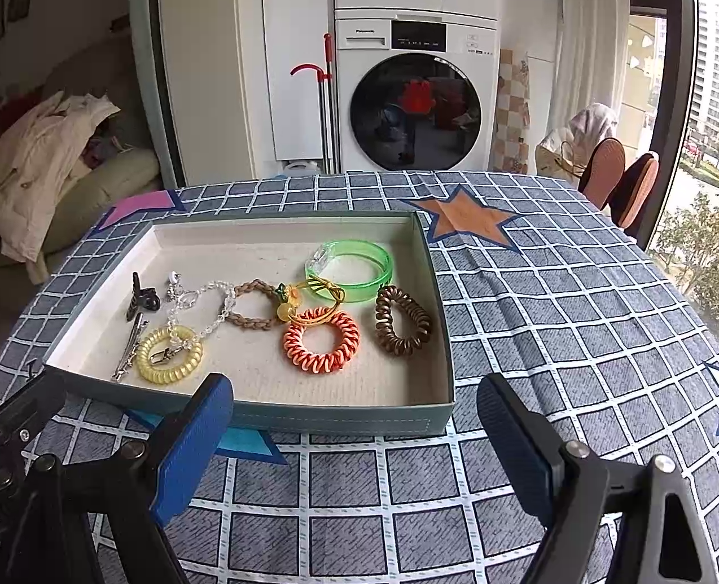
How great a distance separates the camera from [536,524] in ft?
0.455

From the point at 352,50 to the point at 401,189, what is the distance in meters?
0.899

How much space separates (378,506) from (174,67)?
3.861 ft

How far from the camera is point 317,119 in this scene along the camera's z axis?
3.977 feet

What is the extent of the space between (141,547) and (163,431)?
39mm

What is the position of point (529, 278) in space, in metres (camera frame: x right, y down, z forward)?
(0.161, -0.012, 0.302)

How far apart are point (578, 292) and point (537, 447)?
273mm

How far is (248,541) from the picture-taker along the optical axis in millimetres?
139

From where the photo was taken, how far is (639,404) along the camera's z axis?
0.186 meters

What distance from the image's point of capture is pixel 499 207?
0.411m

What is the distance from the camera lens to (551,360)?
22.3cm

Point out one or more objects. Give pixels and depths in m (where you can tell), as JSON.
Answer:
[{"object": "orange coil tie", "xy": [321, 341]}, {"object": "clear bead chain", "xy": [205, 301]}, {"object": "yellow coil tie", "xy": [169, 355]}, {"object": "shallow grey-green box", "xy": [340, 417], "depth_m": 0.172}, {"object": "round table", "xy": [560, 329], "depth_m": 0.247}, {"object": "brown coil tie", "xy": [403, 326]}]

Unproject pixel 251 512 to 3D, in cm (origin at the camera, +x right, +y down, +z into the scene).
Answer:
(-5.7, 11.8, 15.2)

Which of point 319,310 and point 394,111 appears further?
point 394,111

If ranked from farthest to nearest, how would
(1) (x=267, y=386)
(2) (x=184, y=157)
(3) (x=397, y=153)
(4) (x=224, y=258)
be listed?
(3) (x=397, y=153), (2) (x=184, y=157), (4) (x=224, y=258), (1) (x=267, y=386)

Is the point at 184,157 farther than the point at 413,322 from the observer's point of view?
Yes

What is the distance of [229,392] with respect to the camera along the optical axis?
0.110 m

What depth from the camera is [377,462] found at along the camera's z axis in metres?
0.178
